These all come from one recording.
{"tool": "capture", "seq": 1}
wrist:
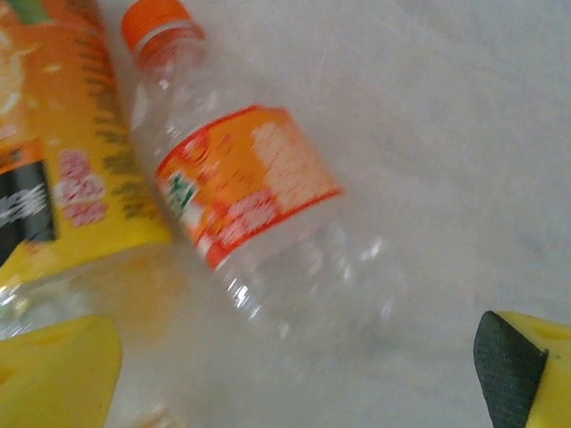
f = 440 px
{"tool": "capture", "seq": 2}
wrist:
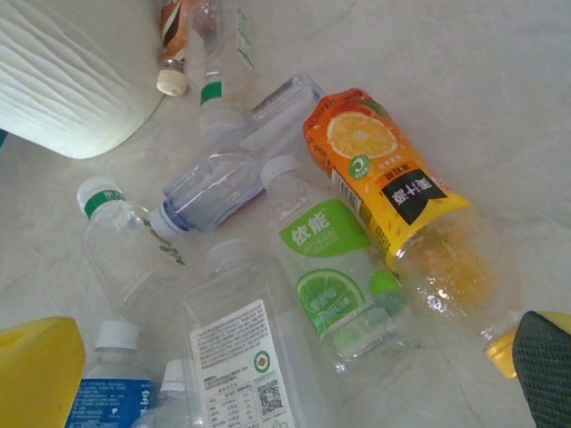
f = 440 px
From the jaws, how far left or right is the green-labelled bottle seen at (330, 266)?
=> 0.8 inches to the right
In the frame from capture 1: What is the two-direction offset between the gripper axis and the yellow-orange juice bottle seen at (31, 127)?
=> 3.4 inches to the left, then 0.9 inches up
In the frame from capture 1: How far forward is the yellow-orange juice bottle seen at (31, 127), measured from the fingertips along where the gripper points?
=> ~2.6 inches
